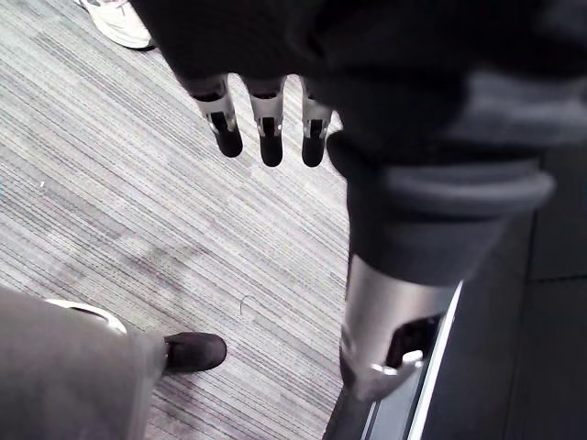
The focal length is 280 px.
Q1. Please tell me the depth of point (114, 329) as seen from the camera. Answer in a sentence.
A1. I'd estimate 207 millimeters.

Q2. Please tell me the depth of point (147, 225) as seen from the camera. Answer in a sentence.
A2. I'd estimate 544 millimeters.

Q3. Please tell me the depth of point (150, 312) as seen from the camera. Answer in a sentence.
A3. I'd estimate 507 millimeters.

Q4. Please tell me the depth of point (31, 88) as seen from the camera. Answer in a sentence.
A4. I'd estimate 524 millimeters.

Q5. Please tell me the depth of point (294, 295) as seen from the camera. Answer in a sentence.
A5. I'd estimate 621 millimeters.

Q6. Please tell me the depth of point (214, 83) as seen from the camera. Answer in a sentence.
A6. I'd estimate 109 millimeters.

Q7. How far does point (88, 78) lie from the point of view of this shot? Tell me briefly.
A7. 570 millimeters or so.

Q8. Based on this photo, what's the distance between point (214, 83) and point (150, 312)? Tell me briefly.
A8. 510 millimeters

